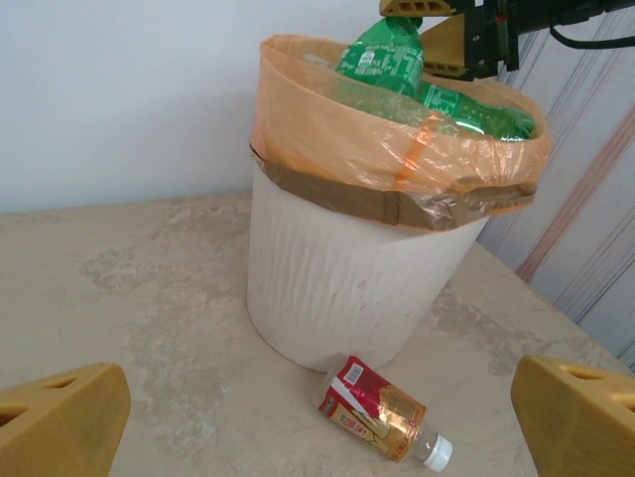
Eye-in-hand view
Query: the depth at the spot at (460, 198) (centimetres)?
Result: The estimated depth of the spot at (460, 198) from the camera is 27.4 centimetres.
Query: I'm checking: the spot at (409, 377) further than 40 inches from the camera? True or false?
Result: false
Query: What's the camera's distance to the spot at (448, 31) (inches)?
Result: Seen from the camera, the spot at (448, 31) lies at a depth of 13.3 inches.
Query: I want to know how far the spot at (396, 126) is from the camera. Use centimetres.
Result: The spot at (396, 126) is at a depth of 25.1 centimetres.
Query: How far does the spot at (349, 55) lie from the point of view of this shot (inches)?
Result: From where the picture was taken, the spot at (349, 55) is about 12.4 inches away.
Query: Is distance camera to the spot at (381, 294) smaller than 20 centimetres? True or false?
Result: false
